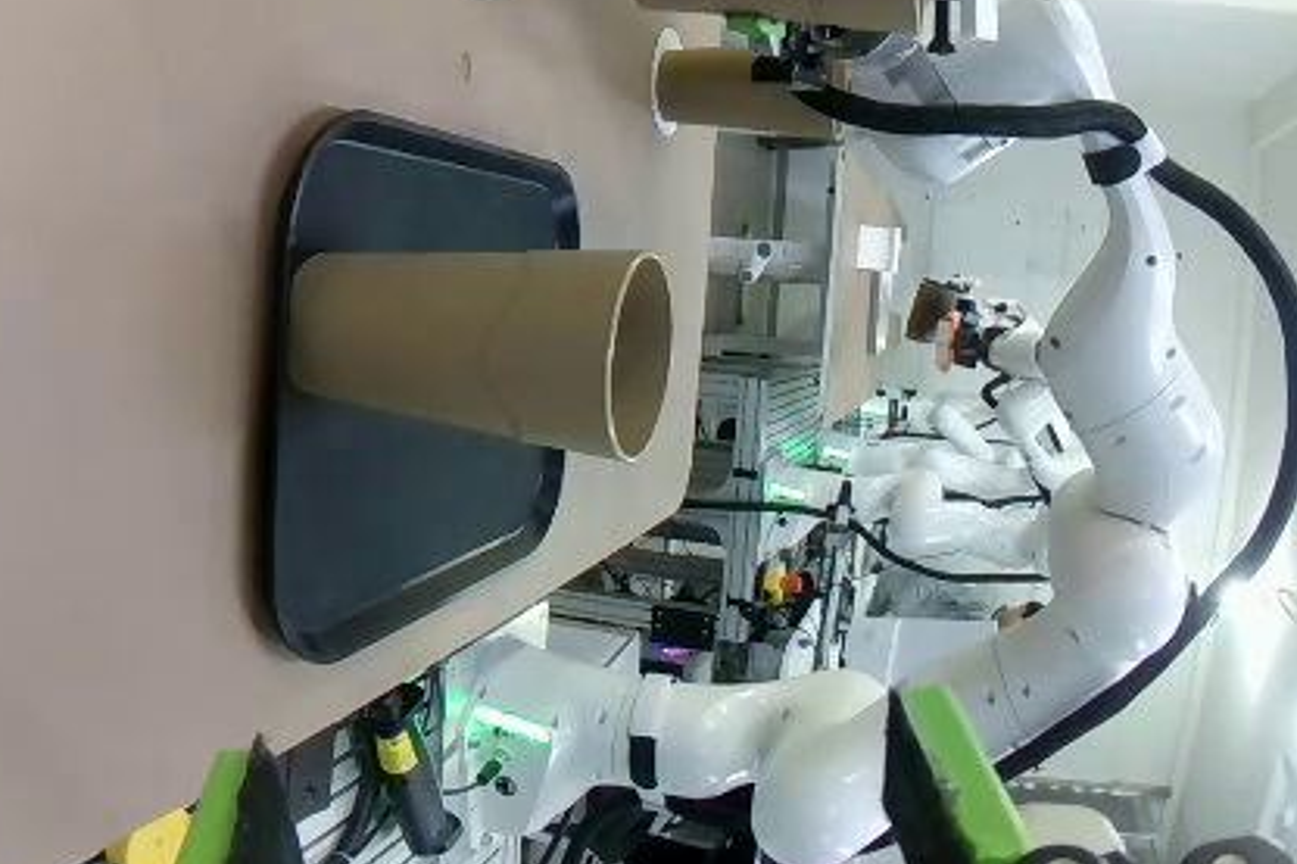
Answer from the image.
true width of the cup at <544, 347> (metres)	0.07
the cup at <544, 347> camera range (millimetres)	427
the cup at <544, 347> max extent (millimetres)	167
